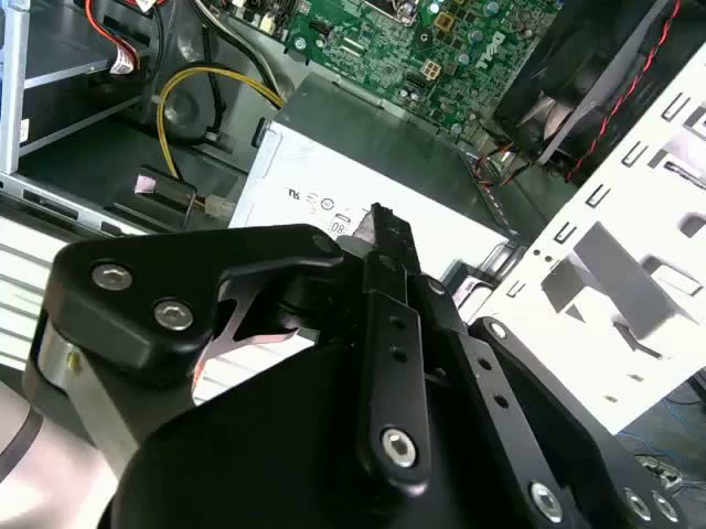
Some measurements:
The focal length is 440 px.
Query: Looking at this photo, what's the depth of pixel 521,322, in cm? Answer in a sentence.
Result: From the lens, pixel 521,322 is about 45.2 centimetres away.
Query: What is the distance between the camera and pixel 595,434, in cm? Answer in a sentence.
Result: From the lens, pixel 595,434 is about 9.1 centimetres away.
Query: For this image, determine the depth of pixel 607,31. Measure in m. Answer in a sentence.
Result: Pixel 607,31 appears at a camera distance of 0.203 metres.
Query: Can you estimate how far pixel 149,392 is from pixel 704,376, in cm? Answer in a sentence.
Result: A string stretched from pixel 704,376 to pixel 149,392 would measure 140.1 centimetres.
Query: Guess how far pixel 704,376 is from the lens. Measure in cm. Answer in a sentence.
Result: Pixel 704,376 is at a depth of 109.0 centimetres.
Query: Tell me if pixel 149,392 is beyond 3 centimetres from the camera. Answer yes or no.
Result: yes
